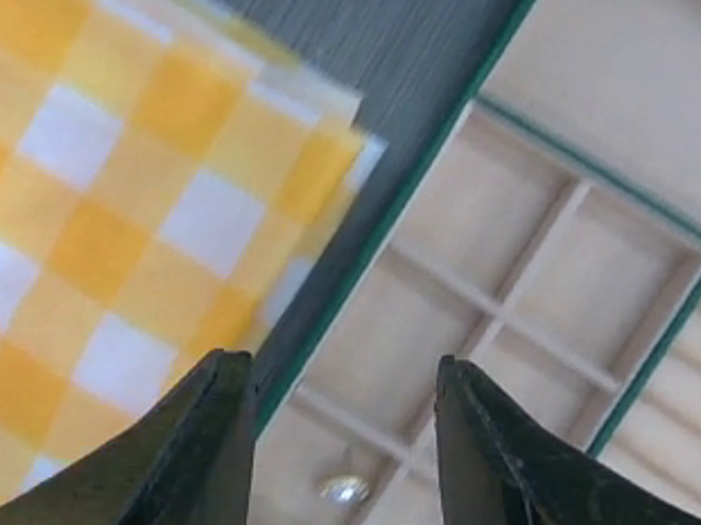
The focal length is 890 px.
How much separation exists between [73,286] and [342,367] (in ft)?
0.278

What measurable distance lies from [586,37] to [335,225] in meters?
0.094

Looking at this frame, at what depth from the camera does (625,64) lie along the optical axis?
267mm

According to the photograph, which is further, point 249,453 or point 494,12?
point 494,12

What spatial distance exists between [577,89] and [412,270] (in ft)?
0.242

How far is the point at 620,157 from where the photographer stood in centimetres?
26.8

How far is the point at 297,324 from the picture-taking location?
275 mm

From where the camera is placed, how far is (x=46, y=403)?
0.269m

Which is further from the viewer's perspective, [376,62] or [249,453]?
[376,62]

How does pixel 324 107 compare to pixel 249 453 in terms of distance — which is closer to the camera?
pixel 249 453

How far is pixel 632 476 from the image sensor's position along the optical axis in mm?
260

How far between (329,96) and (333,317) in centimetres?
6.4

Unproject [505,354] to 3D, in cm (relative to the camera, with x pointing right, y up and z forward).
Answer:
(4.7, -2.8, 27.2)

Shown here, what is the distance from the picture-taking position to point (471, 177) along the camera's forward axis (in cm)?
26.8

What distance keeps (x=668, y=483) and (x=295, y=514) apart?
0.369 feet

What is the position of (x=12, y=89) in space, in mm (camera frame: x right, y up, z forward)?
(-102, 52, 269)

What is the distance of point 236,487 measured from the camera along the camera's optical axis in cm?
12.8

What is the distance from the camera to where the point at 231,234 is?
0.262m

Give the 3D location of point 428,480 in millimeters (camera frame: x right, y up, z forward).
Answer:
(24, -67, 271)

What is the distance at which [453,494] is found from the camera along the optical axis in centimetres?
12.3

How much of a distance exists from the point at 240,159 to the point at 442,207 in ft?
0.203
